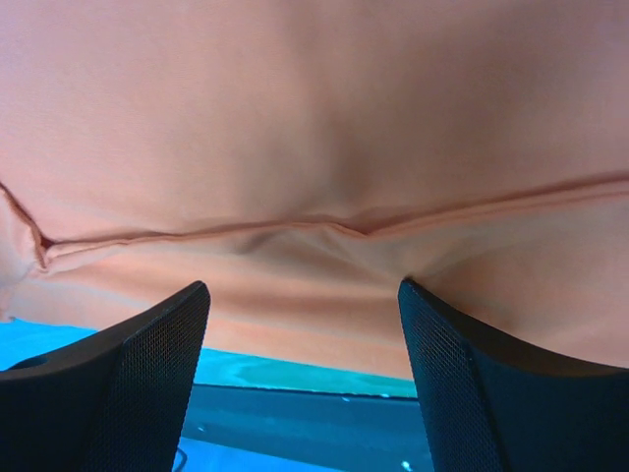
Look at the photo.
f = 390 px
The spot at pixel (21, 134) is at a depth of 6.7 inches.
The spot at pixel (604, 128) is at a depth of 3.5 inches.
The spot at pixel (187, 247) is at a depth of 7.1 inches.
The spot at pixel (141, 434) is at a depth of 3.6 inches.
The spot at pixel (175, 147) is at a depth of 5.6 inches.
